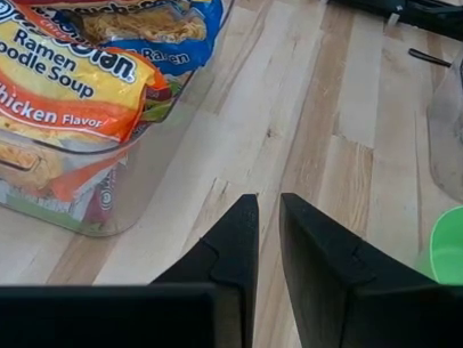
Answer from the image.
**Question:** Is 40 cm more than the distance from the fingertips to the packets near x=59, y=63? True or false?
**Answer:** True

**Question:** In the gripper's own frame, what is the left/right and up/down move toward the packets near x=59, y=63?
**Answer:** Left 11.7 cm, up 2.7 cm

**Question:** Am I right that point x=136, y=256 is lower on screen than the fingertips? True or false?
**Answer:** True

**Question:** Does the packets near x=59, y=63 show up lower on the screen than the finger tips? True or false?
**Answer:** False

